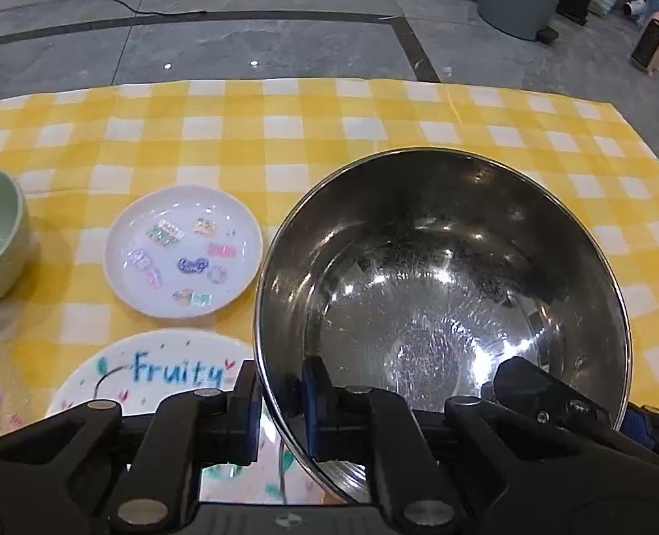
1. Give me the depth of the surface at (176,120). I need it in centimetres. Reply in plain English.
The surface at (176,120) sits 36.2 cm from the camera.
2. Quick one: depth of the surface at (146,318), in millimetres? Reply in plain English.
In camera coordinates, the surface at (146,318) has a depth of 268 mm.
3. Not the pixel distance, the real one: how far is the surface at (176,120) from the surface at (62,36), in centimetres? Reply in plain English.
A string stretched from the surface at (176,120) to the surface at (62,36) would measure 107.4 cm.
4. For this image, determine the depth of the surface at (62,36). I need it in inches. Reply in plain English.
Looking through the camera, the surface at (62,36) is about 42.8 in away.
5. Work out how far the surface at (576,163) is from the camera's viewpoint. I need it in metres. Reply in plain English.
From the viewpoint of this photo, the surface at (576,163) is 0.397 m away.
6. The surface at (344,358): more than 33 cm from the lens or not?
No
